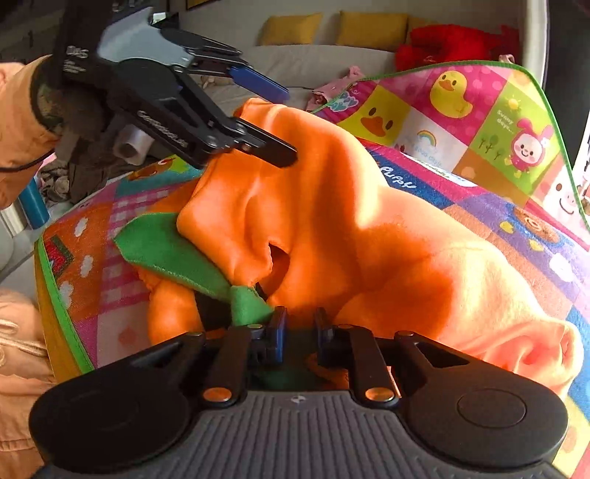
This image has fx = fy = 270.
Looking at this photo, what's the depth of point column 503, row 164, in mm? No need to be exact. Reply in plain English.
Close to 477 millimeters.

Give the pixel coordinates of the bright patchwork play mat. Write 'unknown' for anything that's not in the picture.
column 498, row 122

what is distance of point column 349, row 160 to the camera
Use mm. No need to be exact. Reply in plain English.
160 millimeters, roughly.

